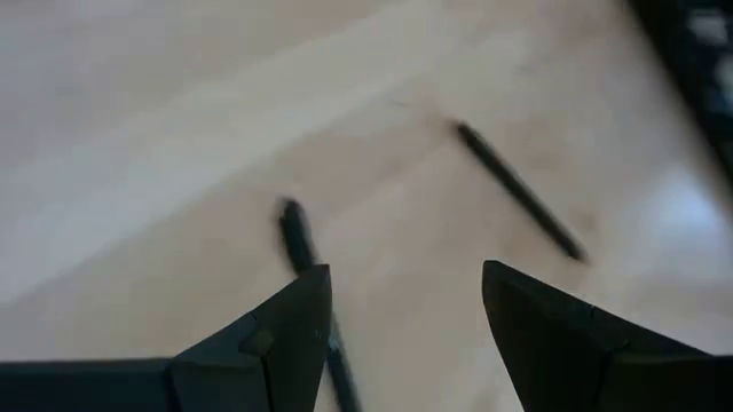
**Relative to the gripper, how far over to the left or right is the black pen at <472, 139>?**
Right 6.0 cm.

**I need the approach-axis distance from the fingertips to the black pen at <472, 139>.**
15.9 cm.

